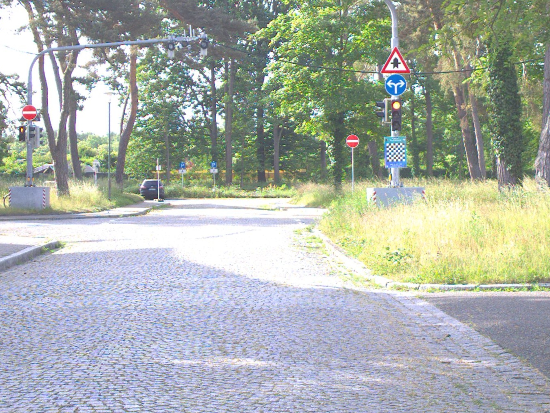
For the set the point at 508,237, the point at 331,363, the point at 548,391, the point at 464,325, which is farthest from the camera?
the point at 508,237

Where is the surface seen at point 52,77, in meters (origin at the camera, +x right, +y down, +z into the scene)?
(-9.89, -5.68, 61.89)

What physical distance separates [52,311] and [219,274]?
5.56 m

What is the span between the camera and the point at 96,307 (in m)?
15.8

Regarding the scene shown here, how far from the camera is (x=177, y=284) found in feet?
62.0

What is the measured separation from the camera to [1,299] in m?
17.3

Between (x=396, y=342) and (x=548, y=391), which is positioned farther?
(x=396, y=342)

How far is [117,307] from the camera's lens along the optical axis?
1565cm

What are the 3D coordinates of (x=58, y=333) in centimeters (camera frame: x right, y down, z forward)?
(-205, 120, 1327)

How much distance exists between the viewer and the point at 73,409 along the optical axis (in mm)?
8972

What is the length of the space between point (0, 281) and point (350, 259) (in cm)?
813

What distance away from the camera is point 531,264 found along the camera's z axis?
64.7ft

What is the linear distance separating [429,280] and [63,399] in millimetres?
10829

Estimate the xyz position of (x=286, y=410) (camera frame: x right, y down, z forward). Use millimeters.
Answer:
(74, 1311, 9073)

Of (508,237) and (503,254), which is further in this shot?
(508,237)

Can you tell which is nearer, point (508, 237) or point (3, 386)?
point (3, 386)

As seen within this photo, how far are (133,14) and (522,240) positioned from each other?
4087 centimetres

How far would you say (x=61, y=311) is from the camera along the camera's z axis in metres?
15.4

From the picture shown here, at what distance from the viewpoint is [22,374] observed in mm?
10517

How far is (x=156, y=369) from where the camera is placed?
1077cm

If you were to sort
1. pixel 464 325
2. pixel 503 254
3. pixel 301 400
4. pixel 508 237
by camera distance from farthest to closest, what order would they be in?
1. pixel 508 237
2. pixel 503 254
3. pixel 464 325
4. pixel 301 400

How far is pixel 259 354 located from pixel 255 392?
194 cm

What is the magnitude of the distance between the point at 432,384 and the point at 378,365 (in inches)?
38.2
